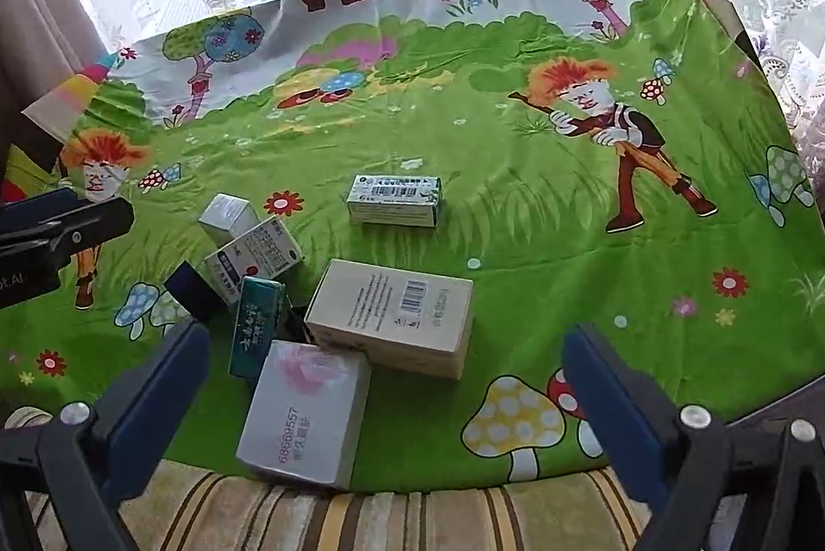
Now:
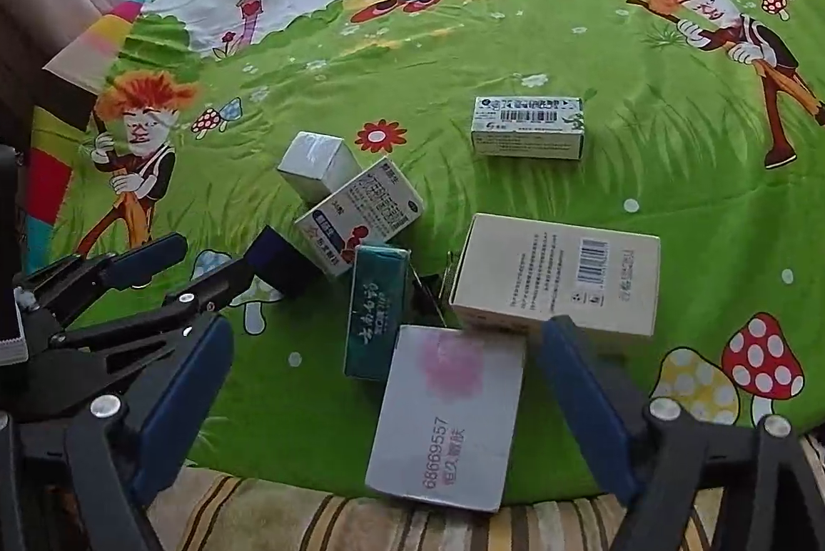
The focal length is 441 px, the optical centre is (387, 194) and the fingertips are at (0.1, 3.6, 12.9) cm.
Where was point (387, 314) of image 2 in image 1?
[262, 329]
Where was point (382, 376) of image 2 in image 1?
[255, 375]
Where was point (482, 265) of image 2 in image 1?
[330, 295]
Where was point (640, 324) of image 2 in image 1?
[447, 343]
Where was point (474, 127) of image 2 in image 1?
[350, 198]
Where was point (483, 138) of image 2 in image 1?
[357, 207]
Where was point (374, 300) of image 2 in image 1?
[253, 317]
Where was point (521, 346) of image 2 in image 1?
[361, 359]
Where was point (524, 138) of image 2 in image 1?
[388, 208]
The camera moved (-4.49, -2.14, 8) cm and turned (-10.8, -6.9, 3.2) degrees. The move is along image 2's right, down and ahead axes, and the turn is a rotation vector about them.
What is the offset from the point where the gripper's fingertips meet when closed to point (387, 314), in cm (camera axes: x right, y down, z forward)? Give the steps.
Match in image 1: (262, 329)
Lens distortion: too large to triangulate
Depth by eye ≈ 21.8 cm
Right of the camera = (x − centre x) × depth / focal length = (387 − 387) × 21.8 / 441 = 0.0 cm
Down from the camera = (y − centre y) × depth / focal length = (314 − 194) × 21.8 / 441 = 5.9 cm
From the fingertips = (right, down, depth) − fingertips = (0.0, 5.9, 21.8) − (0.1, 3.6, 12.9) = (-0.1, 2.3, 8.9) cm
Between the fingers? no
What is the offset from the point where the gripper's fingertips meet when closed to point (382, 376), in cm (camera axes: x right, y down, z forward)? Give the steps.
Match in image 1: (255, 375)
Lens distortion: too large to triangulate
Depth by eye ≈ 21.6 cm
Right of the camera ≈ -0.3 cm
Down from the camera ≈ 9.4 cm
From the fingertips = (right, down, depth) − fingertips = (-0.3, 9.4, 21.6) − (0.1, 3.6, 12.9) = (-0.4, 5.8, 8.7) cm
Between the fingers? no
